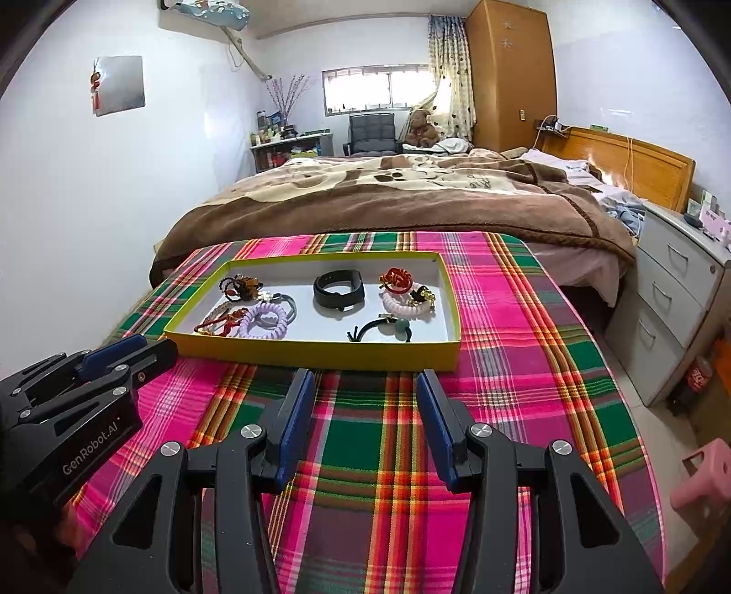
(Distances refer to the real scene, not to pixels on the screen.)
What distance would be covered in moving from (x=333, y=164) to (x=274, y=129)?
1.583 metres

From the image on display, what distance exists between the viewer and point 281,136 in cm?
239.4

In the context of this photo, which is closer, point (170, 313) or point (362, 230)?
point (170, 313)

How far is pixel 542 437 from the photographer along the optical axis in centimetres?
15.4

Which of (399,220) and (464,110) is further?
(464,110)

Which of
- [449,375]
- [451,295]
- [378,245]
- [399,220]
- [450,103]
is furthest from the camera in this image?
[450,103]

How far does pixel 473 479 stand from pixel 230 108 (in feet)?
9.291

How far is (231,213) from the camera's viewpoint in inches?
32.13

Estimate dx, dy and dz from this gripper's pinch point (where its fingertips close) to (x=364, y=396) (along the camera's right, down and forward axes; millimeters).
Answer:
(0, 31, 76)

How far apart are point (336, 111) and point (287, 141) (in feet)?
2.195

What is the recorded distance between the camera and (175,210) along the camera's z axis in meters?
1.483

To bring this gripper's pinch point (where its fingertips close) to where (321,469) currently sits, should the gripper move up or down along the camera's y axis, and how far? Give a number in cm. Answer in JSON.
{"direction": "down", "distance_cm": 6.8}

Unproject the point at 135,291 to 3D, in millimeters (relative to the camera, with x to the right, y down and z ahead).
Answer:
(-1294, -88, 1210)

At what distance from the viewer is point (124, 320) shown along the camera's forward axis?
0.309 metres

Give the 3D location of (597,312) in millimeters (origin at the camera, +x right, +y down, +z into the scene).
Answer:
(965, 23, 859)

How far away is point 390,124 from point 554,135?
157.3cm

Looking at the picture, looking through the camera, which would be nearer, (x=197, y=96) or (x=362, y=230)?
(x=362, y=230)

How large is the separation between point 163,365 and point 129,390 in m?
0.054

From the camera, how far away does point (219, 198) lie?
0.919m

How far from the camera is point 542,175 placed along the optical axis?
3.451ft

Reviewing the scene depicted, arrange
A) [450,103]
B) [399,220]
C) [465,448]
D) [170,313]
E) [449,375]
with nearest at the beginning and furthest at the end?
[465,448], [449,375], [170,313], [399,220], [450,103]

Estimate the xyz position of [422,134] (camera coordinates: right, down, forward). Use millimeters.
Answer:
(581, -1681, 2328)

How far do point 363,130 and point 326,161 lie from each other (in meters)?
1.114

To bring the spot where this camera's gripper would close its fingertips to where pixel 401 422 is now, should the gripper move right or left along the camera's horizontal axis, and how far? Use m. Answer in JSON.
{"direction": "right", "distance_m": 0.026}

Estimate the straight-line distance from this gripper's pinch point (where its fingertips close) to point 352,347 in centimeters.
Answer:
7.8

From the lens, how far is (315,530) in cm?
12.4

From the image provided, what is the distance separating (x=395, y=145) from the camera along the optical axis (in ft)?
7.736
